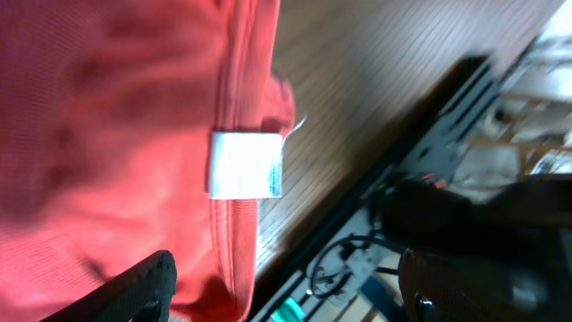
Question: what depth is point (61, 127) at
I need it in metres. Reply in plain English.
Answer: Point (61, 127) appears at a camera distance of 0.151 m.

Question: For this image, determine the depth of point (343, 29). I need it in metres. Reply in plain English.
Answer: Relative to the camera, point (343, 29) sits at a depth of 0.225 m.

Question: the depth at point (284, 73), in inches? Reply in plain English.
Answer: Point (284, 73) has a depth from the camera of 8.2 in.

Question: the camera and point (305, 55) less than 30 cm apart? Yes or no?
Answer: yes

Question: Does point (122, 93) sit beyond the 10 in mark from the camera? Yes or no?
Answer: no

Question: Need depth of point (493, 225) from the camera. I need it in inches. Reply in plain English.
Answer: The distance from the camera to point (493, 225) is 6.6 in.

